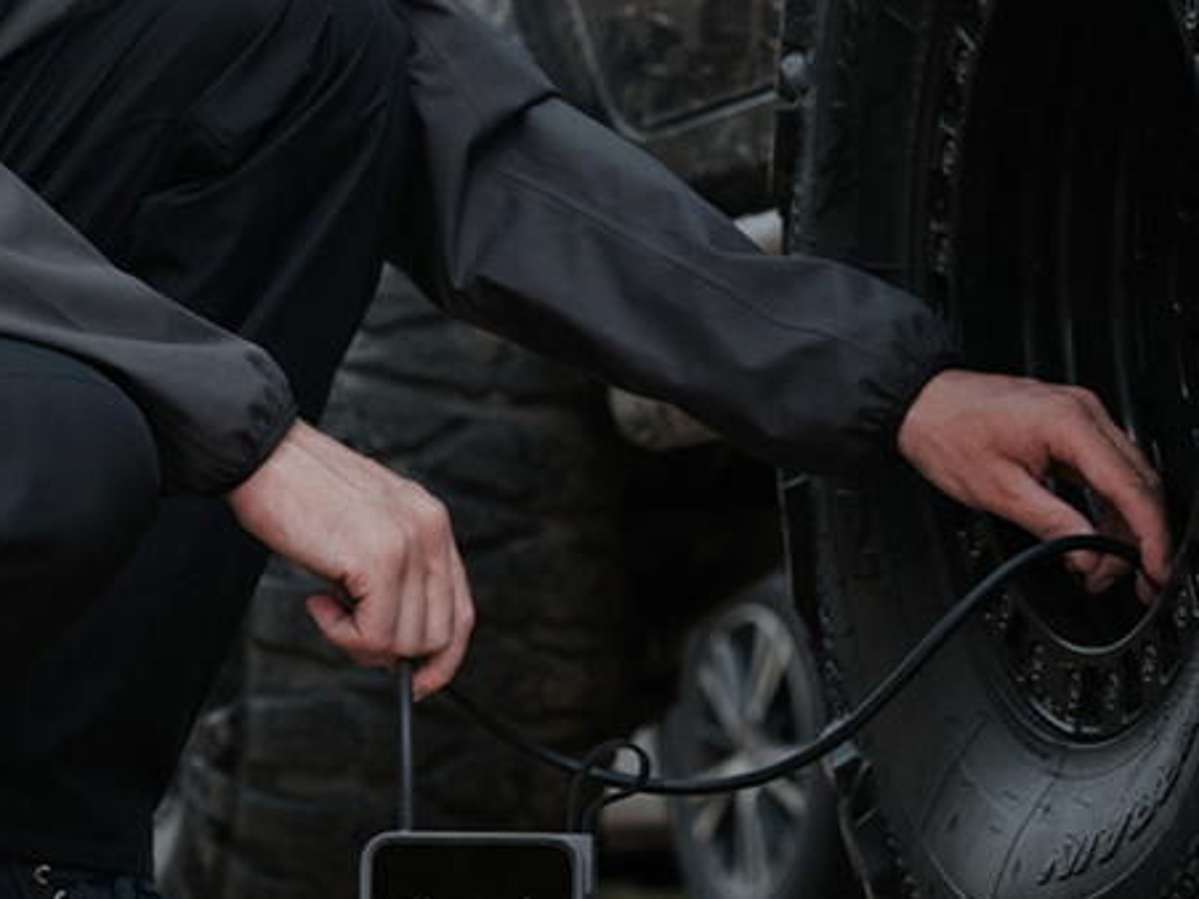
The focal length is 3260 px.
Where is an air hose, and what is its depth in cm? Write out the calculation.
Pixel: (753, 775)
Endpoints: (408, 807), (1136, 562)
Span in the image = √((1136 − 408)² + (807 − 562)²) = 768 px
Real span ≈ 41.8 cm
Depth = focal length × real span / span in the image = 3260 × 41.8 / 768 = 177.4 cm
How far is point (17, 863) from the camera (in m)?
1.85
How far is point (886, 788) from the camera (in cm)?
186.1
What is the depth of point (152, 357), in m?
1.68
